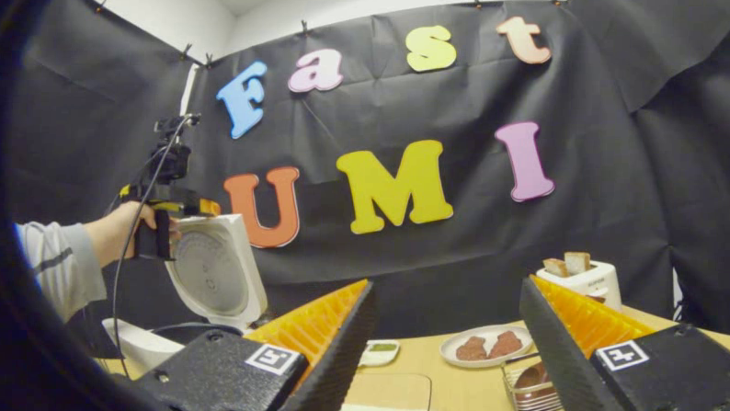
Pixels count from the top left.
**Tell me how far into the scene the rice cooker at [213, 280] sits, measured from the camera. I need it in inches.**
approx. 20.6 inches

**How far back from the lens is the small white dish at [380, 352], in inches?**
approx. 25.8 inches

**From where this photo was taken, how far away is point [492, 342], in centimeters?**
approx. 57.5 centimeters

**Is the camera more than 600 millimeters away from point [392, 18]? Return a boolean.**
true

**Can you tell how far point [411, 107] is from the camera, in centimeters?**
approx. 98.3 centimeters

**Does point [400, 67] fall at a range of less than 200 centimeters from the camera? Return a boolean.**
true

